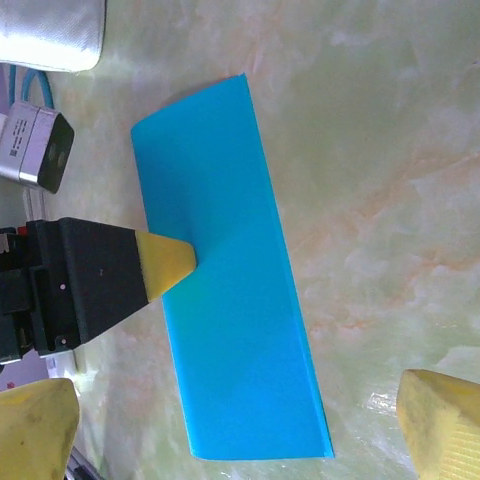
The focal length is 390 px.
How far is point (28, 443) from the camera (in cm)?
7.4
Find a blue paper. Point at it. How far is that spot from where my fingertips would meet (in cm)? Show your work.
Where the fingertips would meet: pixel (237, 393), depth ≈ 9.3 cm
Blue paper: pixel (252, 405), depth ≈ 20.8 cm
Ahead = object depth - fingertip depth = 20.8 - 9.3 = 11.5 cm
Right of the fingertips ≈ 1.0 cm
Down from the fingertips ≈ 5.2 cm
Total distance = √(ahead² + right² + down²) = √(11.5² + 1.0² + 5.2²) = 12.7 cm
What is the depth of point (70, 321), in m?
0.182
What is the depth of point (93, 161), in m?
0.384
